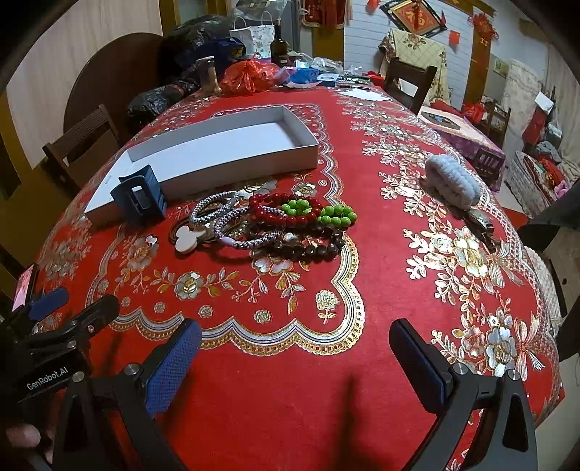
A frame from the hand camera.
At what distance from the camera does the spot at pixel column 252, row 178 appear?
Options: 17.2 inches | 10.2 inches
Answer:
10.2 inches
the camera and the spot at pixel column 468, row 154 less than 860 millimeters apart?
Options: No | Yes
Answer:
No
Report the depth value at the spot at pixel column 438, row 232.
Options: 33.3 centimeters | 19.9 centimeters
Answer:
19.9 centimeters
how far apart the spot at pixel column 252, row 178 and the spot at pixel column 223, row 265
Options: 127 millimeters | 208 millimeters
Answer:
127 millimeters
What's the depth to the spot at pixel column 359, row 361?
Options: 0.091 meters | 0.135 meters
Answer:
0.135 meters
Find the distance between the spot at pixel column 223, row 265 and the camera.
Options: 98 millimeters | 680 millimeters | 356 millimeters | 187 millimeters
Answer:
187 millimeters
